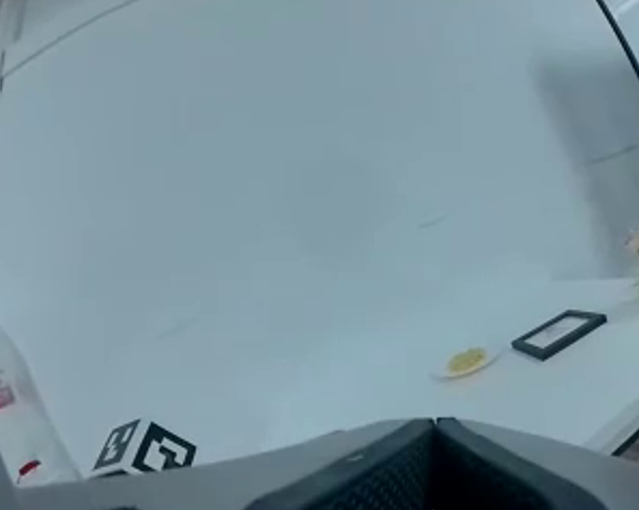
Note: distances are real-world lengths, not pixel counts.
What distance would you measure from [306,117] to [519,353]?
0.820 meters

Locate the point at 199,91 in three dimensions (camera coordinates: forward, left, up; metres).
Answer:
(0.953, 0.378, 0.470)

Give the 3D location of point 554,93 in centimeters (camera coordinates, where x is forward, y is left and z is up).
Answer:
(88.8, -79.4, 60.3)

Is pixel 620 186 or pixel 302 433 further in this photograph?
pixel 620 186

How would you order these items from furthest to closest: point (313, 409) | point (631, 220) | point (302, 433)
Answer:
point (631, 220), point (313, 409), point (302, 433)

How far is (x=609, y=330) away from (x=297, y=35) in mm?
1144

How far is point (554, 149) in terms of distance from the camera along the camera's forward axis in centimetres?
87.0

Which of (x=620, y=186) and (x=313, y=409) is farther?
(x=620, y=186)

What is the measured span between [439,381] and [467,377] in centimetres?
6.3

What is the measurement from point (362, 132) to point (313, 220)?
0.952ft

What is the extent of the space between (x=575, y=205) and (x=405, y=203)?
60.1 cm

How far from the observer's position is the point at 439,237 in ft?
2.846

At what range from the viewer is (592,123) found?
0.869 meters

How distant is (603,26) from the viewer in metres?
0.905

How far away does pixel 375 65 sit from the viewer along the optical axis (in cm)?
92.8

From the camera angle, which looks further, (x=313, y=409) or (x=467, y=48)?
(x=467, y=48)

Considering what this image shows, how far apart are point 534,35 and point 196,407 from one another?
1.674 m

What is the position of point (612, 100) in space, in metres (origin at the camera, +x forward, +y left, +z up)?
(0.872, -1.109, 0.653)

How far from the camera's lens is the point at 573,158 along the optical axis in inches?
34.01

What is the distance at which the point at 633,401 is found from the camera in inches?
9.09

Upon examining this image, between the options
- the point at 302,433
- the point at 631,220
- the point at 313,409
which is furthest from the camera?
the point at 631,220

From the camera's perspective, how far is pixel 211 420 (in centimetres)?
86.9

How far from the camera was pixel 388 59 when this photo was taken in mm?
929
